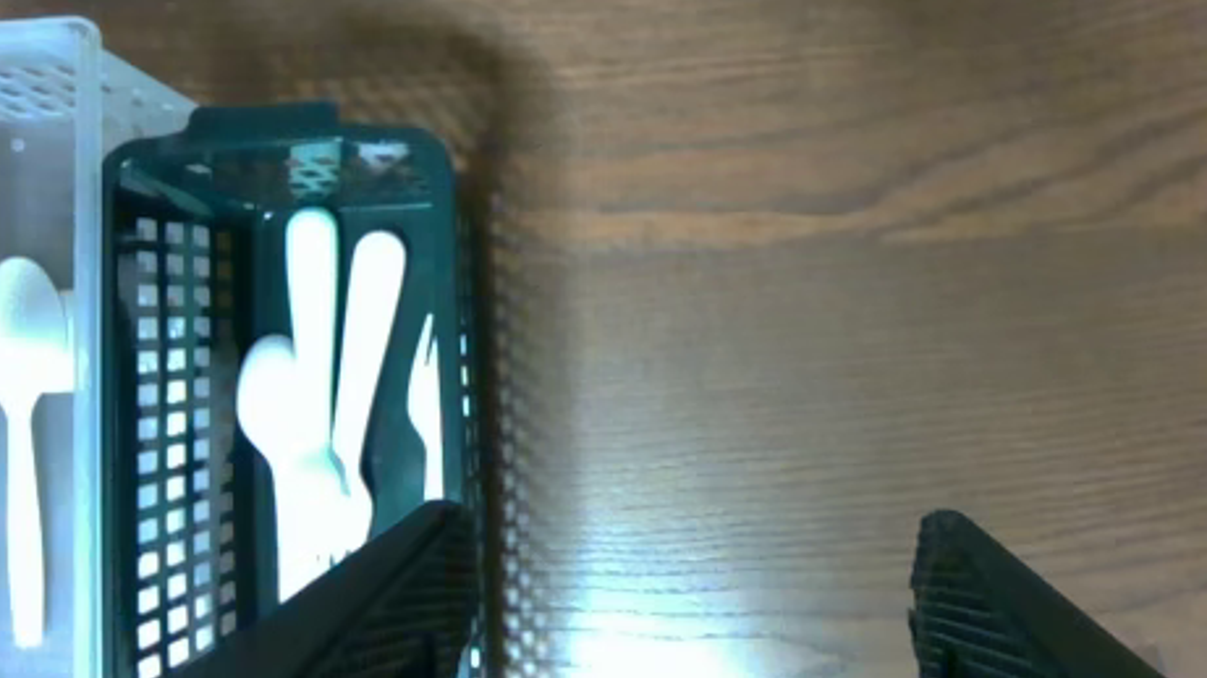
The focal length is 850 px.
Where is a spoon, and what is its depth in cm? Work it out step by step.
Position in the image: (19, 318)
Edges: (12, 260), (43, 633)
Apparent size = √((43 − 12)² + (633 − 260)²) = 374 px
Actual size ≈ 16.4 cm
Depth = focal length × actual size / apparent size = 850 × 16.4 / 374 = 37.3 cm
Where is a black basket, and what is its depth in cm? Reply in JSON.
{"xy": [205, 187], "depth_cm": 33.0}
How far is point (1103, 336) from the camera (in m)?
0.373
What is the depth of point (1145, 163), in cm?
37.8
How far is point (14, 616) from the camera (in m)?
0.365
